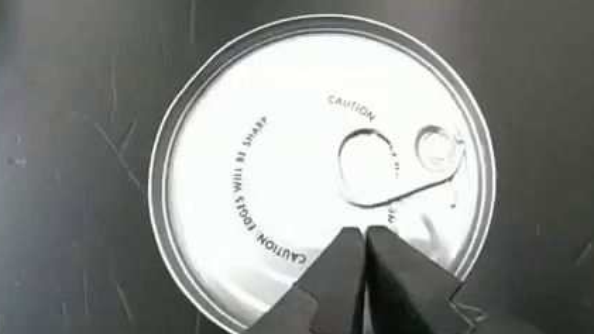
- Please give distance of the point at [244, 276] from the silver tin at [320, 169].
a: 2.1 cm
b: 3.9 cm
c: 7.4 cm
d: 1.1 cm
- b
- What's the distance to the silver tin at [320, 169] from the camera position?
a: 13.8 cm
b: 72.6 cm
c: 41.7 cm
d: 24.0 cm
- a
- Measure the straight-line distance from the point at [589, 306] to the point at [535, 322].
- 1.6 cm
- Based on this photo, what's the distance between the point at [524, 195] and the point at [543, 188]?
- 0.6 cm
